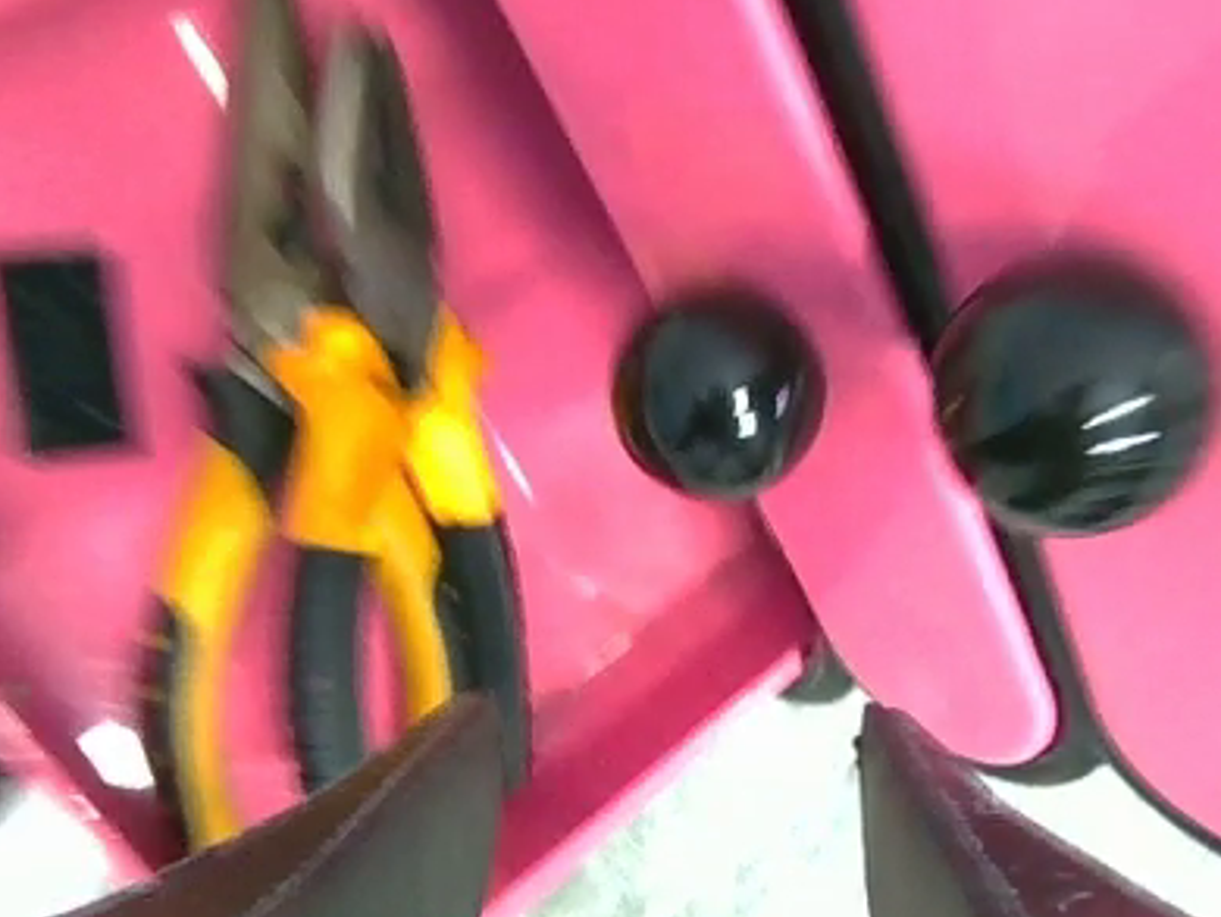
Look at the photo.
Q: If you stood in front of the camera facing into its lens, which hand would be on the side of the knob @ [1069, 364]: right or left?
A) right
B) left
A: B) left
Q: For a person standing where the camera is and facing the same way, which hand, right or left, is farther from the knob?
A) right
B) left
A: B) left
